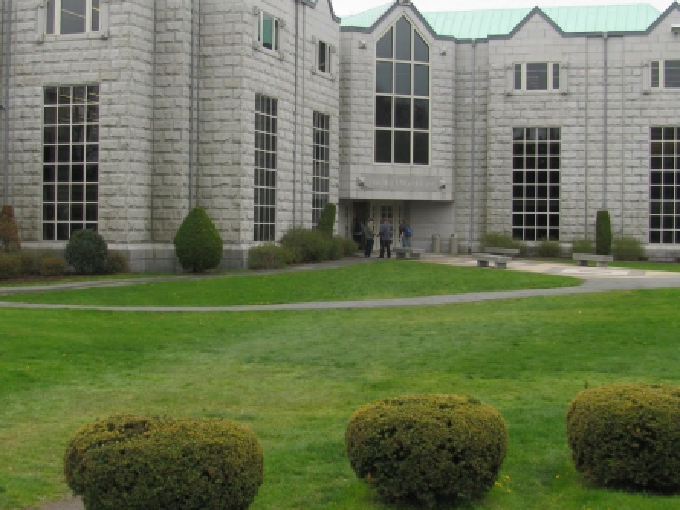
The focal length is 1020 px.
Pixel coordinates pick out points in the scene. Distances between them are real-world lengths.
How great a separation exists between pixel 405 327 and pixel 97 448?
13143 mm

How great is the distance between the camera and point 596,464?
30.7ft

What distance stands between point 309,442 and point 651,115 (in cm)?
3809

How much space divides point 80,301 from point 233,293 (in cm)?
410

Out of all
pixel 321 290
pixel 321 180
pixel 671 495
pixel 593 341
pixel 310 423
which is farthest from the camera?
pixel 321 180

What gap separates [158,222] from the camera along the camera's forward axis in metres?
35.0

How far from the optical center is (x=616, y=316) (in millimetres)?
21669

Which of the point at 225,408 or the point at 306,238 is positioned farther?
the point at 306,238

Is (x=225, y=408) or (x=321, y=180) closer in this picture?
(x=225, y=408)

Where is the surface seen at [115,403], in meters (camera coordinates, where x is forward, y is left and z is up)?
(13.23, 2.94, -1.95)

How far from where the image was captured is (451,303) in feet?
82.8

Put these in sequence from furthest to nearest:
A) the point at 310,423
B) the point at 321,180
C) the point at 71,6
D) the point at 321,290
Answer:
the point at 321,180, the point at 71,6, the point at 321,290, the point at 310,423

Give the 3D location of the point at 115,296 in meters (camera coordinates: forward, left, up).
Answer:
(26.26, 5.84, -1.09)

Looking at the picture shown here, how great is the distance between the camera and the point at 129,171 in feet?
110

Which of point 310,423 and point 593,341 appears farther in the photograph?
point 593,341

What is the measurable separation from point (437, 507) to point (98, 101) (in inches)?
1088

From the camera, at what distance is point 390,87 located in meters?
45.9

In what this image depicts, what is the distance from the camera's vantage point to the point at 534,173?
46.9 m

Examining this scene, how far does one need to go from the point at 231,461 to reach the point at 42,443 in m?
4.25

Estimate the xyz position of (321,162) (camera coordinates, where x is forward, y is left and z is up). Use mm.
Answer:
(42853, 779, 3905)

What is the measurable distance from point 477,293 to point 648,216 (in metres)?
21.0

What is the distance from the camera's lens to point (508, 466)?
33.6 ft

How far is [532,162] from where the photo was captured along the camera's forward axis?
4693cm
